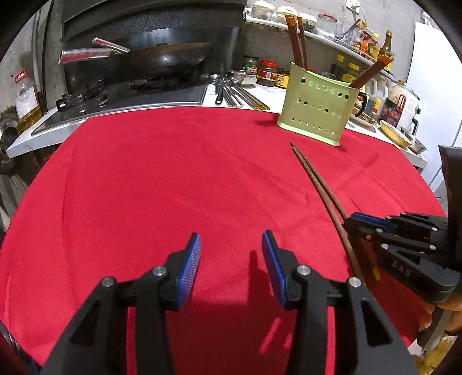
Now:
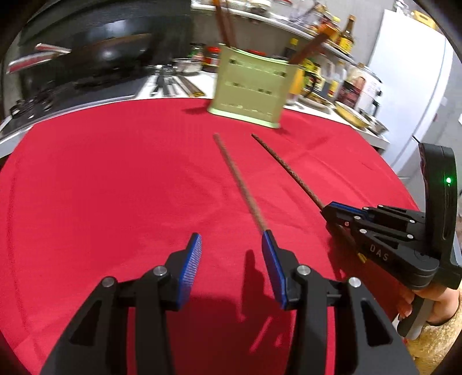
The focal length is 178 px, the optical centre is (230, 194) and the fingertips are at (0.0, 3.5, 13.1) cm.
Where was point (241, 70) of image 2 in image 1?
[310, 89]
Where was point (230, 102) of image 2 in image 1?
[299, 118]
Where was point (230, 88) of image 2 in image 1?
[299, 106]
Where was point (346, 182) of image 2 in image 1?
[396, 199]
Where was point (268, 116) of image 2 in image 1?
[331, 135]
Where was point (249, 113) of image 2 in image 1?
[314, 130]
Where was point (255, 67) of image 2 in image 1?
[322, 88]
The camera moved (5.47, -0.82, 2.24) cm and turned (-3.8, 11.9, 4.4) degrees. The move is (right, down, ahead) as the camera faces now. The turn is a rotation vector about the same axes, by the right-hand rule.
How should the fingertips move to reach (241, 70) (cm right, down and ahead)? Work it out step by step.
Match in image 1: (310, 89)
Lens distortion: too large to triangulate
Estimated depth ≈ 24.1 cm
Right of the camera ≈ 1.8 cm
Down from the camera ≈ -20.5 cm
Offset = (right, down, depth) - fingertips = (1.8, -20.5, 24.1) - (0.0, 3.5, 13.1) = (1.8, -24.0, 11.0) cm
Between the fingers? no
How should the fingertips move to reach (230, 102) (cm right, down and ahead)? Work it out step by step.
Match in image 1: (299, 118)
Lens distortion: too large to triangulate
Estimated depth ≈ 29.0 cm
Right of the camera ≈ 0.1 cm
Down from the camera ≈ -16.5 cm
Offset = (right, down, depth) - fingertips = (0.1, -16.5, 29.0) - (0.0, 3.5, 13.1) = (0.1, -20.0, 15.9) cm
Between the fingers? no
